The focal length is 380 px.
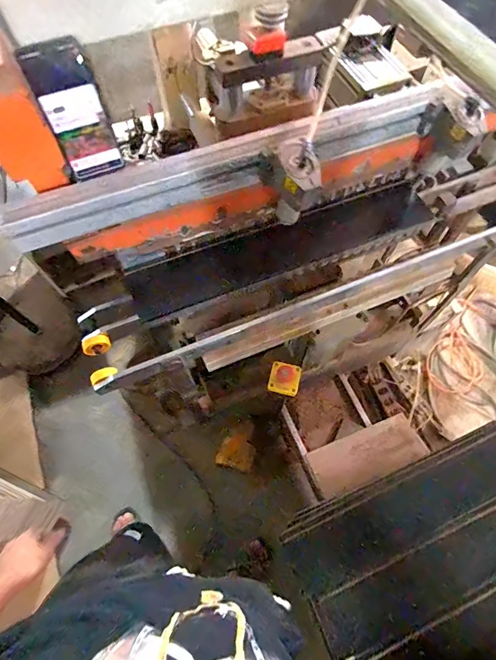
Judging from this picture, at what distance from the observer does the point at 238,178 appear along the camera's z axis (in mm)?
631

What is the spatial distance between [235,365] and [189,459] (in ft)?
2.139

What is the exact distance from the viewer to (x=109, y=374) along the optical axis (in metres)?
0.664

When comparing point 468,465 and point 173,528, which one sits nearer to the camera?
point 468,465

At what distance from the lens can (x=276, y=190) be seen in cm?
69.0

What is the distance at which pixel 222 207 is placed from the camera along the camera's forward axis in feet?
2.228

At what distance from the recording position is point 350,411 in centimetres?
132.4

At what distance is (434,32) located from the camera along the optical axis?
1.062 ft

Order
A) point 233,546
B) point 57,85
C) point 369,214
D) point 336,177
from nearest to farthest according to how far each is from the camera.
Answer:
point 57,85, point 336,177, point 369,214, point 233,546

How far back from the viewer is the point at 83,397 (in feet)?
5.314

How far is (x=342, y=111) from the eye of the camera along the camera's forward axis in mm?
625

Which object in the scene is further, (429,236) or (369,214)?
(429,236)

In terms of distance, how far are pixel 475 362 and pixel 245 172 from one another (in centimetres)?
155.9

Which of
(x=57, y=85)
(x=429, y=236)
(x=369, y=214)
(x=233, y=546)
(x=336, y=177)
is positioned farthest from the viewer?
(x=233, y=546)

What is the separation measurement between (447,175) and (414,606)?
93.7 centimetres

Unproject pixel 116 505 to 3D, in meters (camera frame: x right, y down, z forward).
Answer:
(-0.529, 0.709, 1.550)

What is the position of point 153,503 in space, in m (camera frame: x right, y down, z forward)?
(-0.383, 0.708, 1.561)

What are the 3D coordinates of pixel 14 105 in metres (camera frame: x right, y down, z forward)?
(-0.297, -0.286, 0.478)

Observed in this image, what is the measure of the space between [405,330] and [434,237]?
338mm

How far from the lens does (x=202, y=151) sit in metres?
0.585

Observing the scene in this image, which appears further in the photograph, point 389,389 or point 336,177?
point 389,389

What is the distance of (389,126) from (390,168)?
140 mm

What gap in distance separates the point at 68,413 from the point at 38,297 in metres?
0.603
